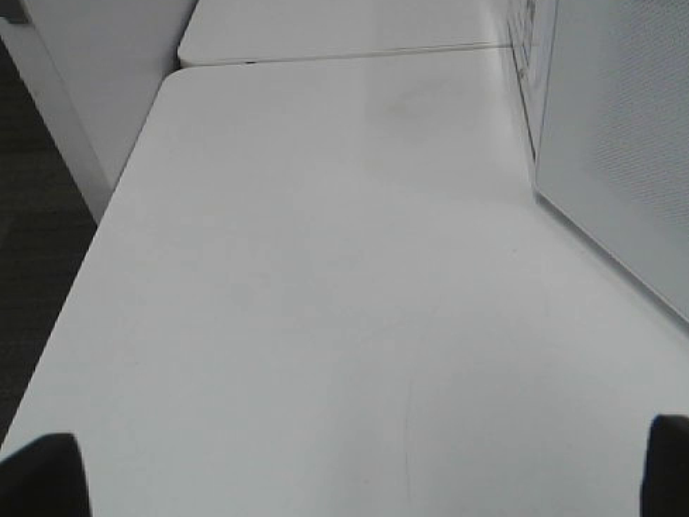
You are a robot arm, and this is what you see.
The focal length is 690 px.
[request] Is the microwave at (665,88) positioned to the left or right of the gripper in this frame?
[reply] The side of the gripper that the microwave at (665,88) is on is the right.
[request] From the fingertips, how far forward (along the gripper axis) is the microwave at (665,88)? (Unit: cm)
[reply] The fingertips would draw level with the microwave at (665,88) after a forward move of 28.3 cm.
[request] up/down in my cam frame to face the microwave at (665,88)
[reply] To face the microwave at (665,88) head-on, the arm should shift in its camera frame up.
